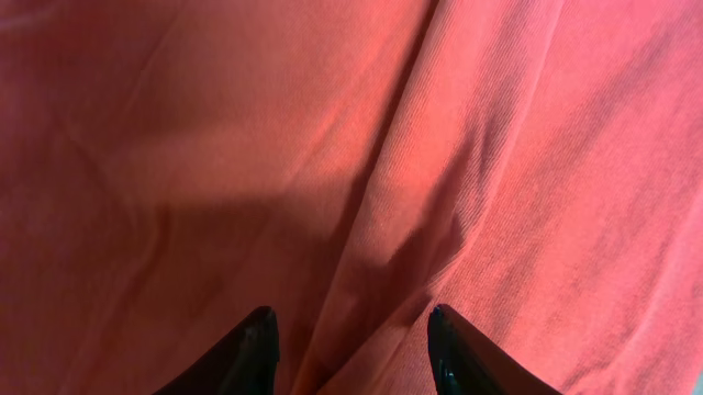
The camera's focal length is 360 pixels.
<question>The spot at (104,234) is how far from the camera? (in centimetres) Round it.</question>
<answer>11cm.</answer>
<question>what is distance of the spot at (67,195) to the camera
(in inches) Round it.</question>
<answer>It's about 4in away.</answer>
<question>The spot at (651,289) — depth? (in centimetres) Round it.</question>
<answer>That's 12cm.</answer>
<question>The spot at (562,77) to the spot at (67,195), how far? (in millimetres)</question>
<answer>Roughly 163mm in a straight line.</answer>
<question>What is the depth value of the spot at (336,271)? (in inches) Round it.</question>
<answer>4in or so.</answer>
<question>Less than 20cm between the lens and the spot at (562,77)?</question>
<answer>Yes</answer>
